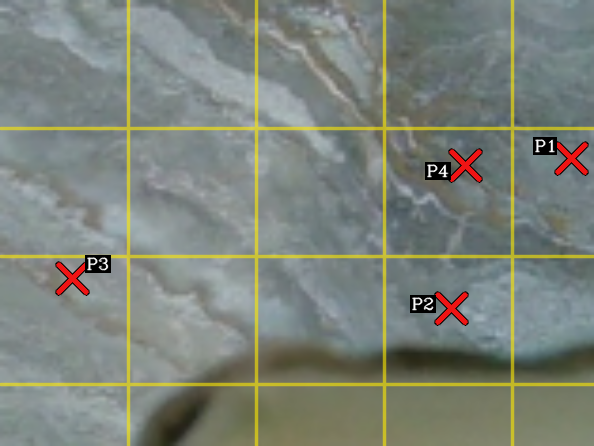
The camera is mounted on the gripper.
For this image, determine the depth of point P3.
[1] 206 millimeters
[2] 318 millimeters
1
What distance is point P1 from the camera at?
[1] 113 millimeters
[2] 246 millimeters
2
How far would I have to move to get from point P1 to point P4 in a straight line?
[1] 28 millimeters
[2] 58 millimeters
1
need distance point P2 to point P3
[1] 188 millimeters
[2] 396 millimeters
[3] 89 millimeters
3
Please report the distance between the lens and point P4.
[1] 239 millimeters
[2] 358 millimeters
1
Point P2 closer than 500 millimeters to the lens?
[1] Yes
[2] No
1
